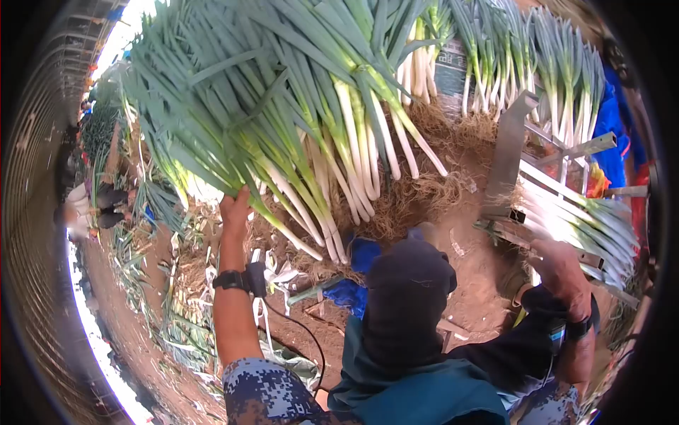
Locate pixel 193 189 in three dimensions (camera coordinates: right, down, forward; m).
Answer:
(-0.721, -0.129, 0.962)

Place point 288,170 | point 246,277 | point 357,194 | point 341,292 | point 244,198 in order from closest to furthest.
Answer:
point 246,277 → point 244,198 → point 288,170 → point 357,194 → point 341,292

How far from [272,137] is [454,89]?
2.193 feet

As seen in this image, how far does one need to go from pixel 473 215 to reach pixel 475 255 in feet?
0.454

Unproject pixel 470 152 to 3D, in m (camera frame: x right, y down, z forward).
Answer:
(0.467, -0.210, 0.607)

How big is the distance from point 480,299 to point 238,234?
78.9 cm

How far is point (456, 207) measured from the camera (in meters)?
0.632

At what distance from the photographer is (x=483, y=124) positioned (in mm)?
554

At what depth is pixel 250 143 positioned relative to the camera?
1.799 ft

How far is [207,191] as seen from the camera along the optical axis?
92.9cm

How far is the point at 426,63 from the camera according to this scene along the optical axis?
56.5 centimetres

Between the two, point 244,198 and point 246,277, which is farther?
point 244,198

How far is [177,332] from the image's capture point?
937 millimetres

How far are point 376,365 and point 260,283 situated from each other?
0.260 m

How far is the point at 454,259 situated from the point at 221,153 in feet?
2.464

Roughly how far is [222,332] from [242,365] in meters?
0.085

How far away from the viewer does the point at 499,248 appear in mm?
572

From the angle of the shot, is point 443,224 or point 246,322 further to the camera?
point 443,224

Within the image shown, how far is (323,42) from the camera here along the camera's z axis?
395 millimetres

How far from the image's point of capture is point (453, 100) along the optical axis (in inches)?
24.24

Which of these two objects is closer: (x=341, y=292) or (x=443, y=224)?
(x=443, y=224)

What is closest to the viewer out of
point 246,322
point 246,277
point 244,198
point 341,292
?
point 246,322

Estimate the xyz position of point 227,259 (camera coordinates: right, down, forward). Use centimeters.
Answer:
(-20.4, 8.8, 38.3)
